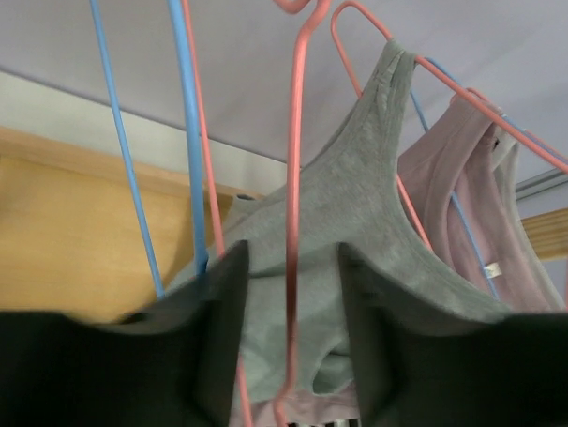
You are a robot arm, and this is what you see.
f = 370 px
**What's the forward offset of the small white tag from the fingertips along the tool axis? (in millimeters) No need to be exact.**
The small white tag is 98 mm ahead.

**Looking at the image, is the small white tag situated on the gripper's left or right?**
I'm going with right.

